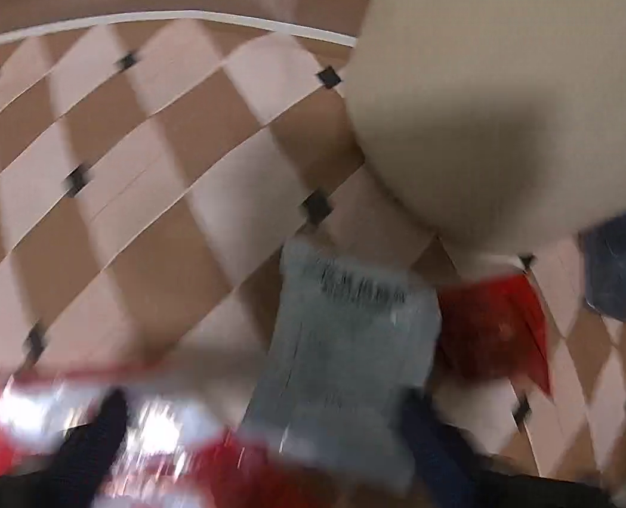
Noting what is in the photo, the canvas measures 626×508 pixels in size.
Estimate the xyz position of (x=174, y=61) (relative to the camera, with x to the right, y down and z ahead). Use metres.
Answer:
(-0.080, -0.120, 0.191)

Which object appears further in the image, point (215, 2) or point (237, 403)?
point (215, 2)

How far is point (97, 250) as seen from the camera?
0.150 meters

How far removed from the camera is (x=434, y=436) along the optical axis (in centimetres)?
8.3

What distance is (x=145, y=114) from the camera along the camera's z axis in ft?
0.578

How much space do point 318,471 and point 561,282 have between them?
16.6cm

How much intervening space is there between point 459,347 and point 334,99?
14.3 cm

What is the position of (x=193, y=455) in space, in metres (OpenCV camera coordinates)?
(-0.046, 0.079, 0.124)

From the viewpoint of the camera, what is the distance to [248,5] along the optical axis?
216 mm

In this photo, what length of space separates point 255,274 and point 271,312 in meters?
0.018

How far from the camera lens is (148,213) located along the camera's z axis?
159 millimetres

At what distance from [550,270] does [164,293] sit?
201 millimetres

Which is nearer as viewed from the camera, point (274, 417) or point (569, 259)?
point (274, 417)

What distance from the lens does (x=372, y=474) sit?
0.436ft

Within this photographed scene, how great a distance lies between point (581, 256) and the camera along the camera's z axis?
7.33 inches

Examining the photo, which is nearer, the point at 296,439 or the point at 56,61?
the point at 296,439

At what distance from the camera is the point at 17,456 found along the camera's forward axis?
10.4cm

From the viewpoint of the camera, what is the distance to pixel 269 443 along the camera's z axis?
0.431 feet

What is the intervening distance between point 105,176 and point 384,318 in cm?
14.9

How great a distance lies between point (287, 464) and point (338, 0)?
27.7cm

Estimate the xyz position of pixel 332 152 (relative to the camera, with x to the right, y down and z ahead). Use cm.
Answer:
(1.0, -5.1, 18.1)
